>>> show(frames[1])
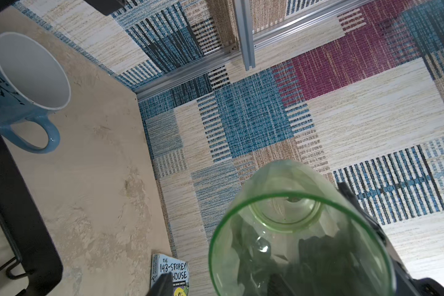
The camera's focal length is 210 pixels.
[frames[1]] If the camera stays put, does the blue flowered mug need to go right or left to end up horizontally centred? right
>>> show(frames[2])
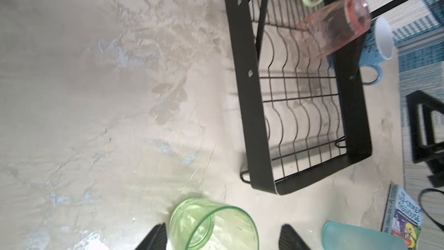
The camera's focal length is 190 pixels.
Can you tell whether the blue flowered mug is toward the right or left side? right
